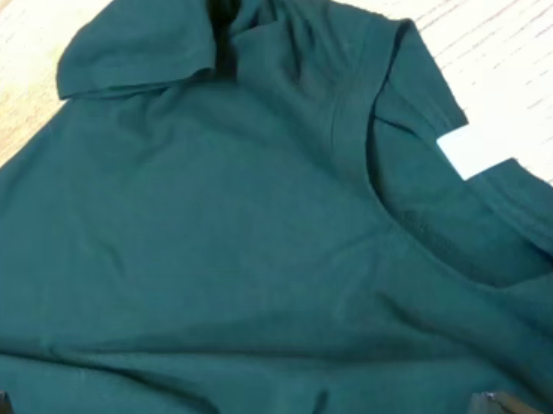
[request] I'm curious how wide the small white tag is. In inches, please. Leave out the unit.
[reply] 1.4
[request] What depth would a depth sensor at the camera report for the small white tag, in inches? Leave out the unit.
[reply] 11.1
